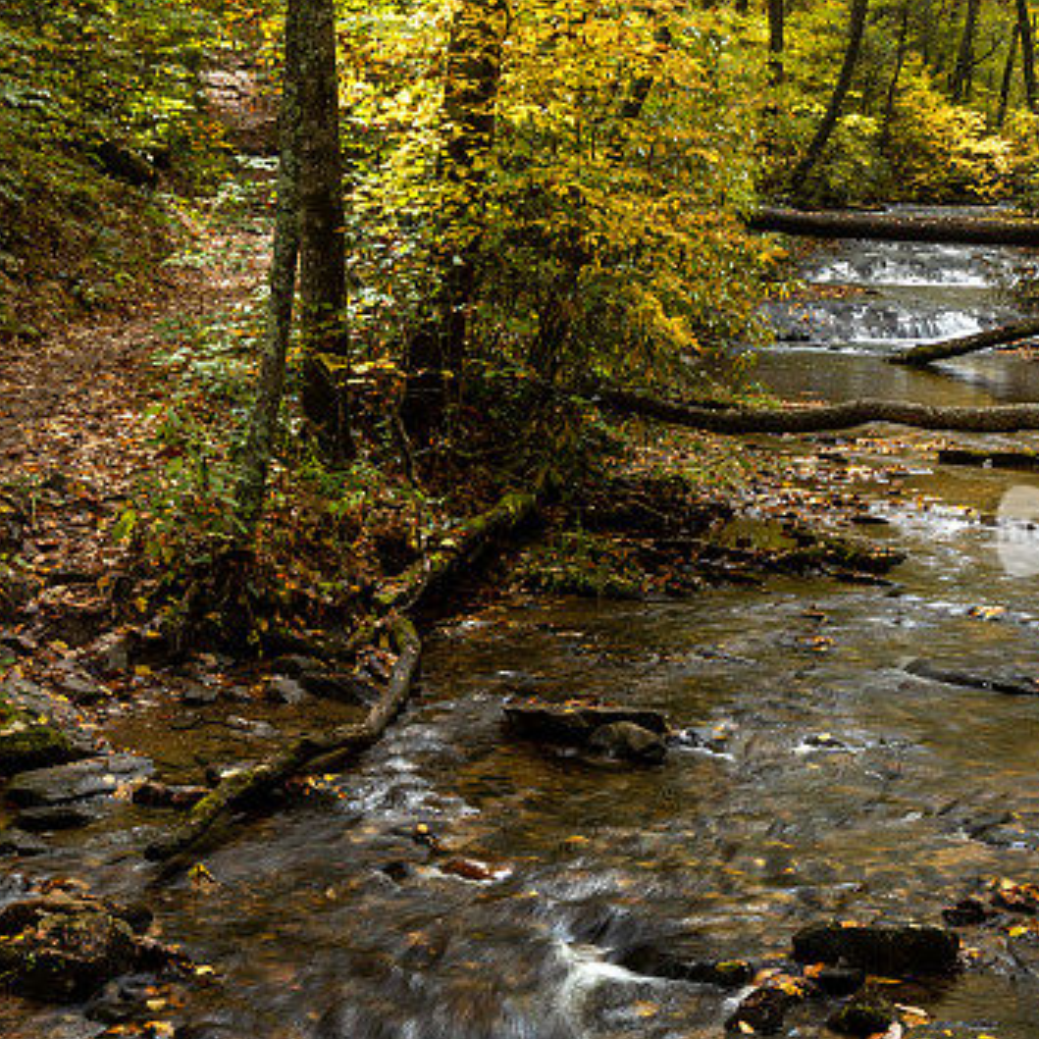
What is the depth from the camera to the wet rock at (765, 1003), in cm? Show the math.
Opposite edges: (794, 973), (741, 1033)
Physical span across the line of sight ≈ 30.3 cm
Span in pixels = sqrt((794 - 741)^2 + (1033 - 973)^2) = 80 px
Focal length ≈ 1260 px
Distance = focal length * physical span / span in pixels = 1260 * 30.3 / 80 = 477.2 cm
